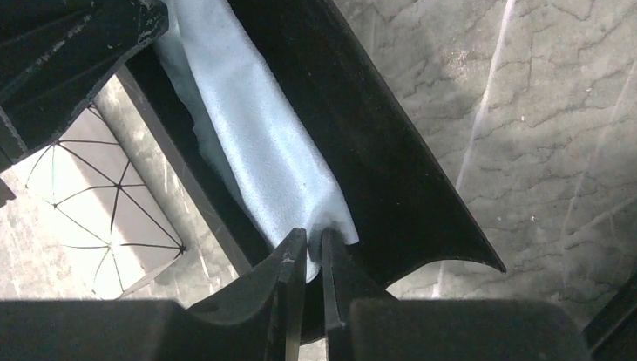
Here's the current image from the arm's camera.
Looking at this photo, what's the depth of pixel (416, 51)? Answer: 5.0 inches.
Tell me the distance between the camera and pixel (456, 174). Answer: 5.2 inches.
Pixel (303, 347) is less than 10 inches from camera, true? Yes or no? Answer: Yes.
depth from camera for pixel (77, 219) Answer: 8.2 inches.
How far is pixel (400, 274) from where the picture was taken? Answer: 5.9 inches.
distance from camera to pixel (87, 184)? Answer: 8.1 inches.
what's the real distance pixel (303, 347) to pixel (77, 219) Answer: 5.6 inches.
